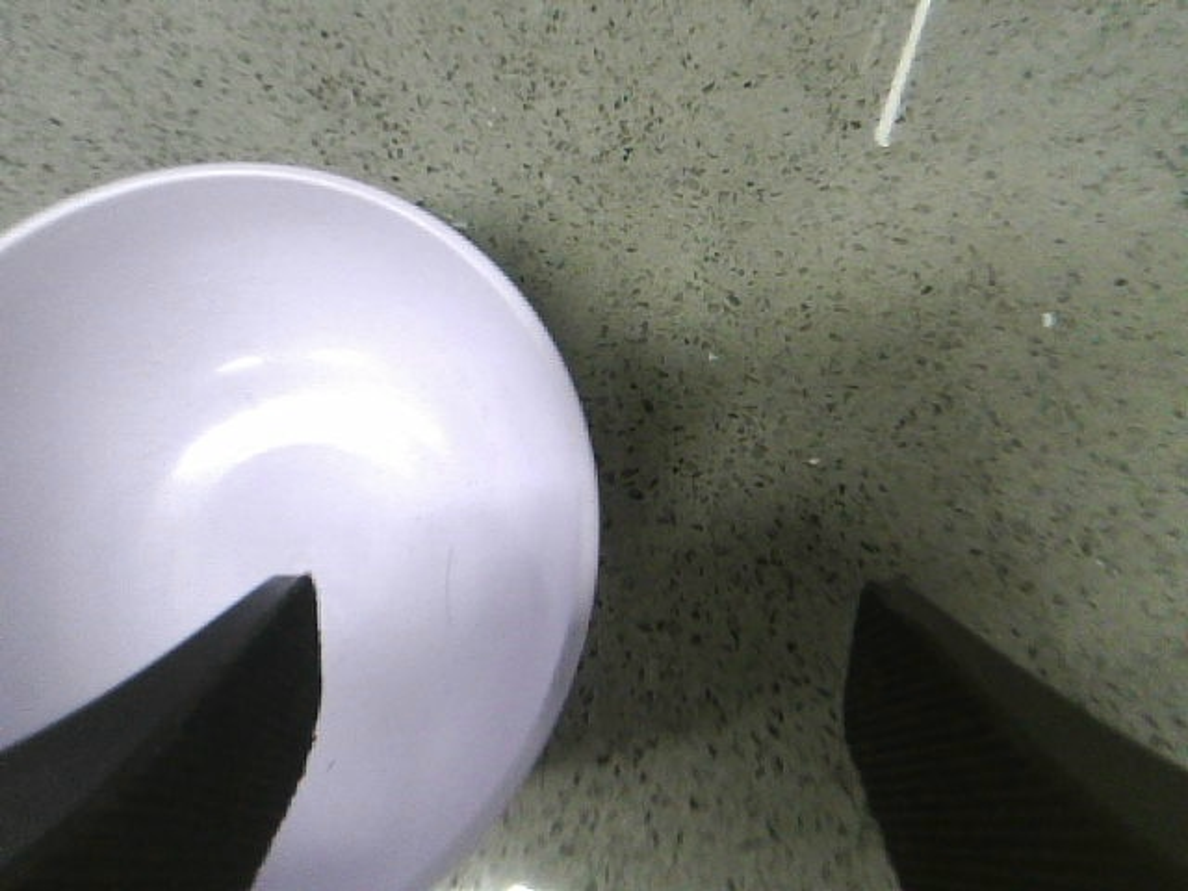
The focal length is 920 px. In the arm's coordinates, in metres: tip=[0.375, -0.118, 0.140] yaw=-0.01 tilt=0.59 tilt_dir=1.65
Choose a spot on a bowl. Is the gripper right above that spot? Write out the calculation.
Bowl: at (270, 372)
Spot straight below the gripper: (599, 642)
Gap right in the picture ≈ -0.073 m
Gap up in the picture ≈ 0.054 m
Picture right, in the arm's axes = (cos(yaw), sin(yaw)) = (cos(-0.01), sin(-0.01)) = (1.000, -0.010)
Picture up, in the arm's axes = (-sin(yaw), cos(yaw)) = (0.010, 1.000)
Move = gap right · picture right + gap up · picture up = -0.073 · (1.000, -0.010) + 0.054 · (0.010, 1.000) = (-0.072, 0.055) m
Goal = tip + move = (0.375, -0.118) + (-0.072, 0.055) = (0.303, -0.063) m
Distance to move = √((-0.072)² + 0.055²) = 0.091 m
Lined up (within 0.02 m)? 0.091 ≥ 0.02, so no
